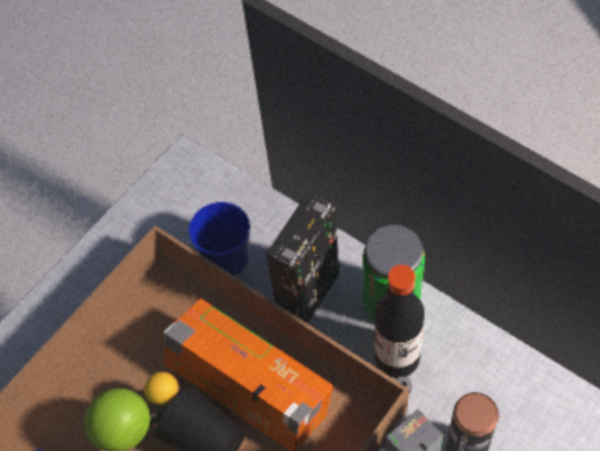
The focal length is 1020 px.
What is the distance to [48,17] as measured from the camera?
112.42 inches

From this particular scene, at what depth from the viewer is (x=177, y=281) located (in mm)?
1403

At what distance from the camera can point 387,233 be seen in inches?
49.12

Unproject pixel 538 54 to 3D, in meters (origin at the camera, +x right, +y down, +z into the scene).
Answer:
(0.635, -0.455, 2.705)

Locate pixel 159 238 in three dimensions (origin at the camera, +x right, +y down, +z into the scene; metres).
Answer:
(-0.183, 0.018, 1.379)

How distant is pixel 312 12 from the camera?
2818mm

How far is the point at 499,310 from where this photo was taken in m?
1.708

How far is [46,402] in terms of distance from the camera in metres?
1.328

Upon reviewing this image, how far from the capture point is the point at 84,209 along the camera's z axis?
254.5 centimetres

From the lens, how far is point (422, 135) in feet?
4.761

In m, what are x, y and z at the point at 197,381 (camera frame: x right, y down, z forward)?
(-0.127, 0.195, 1.295)

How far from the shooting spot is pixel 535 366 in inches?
51.58
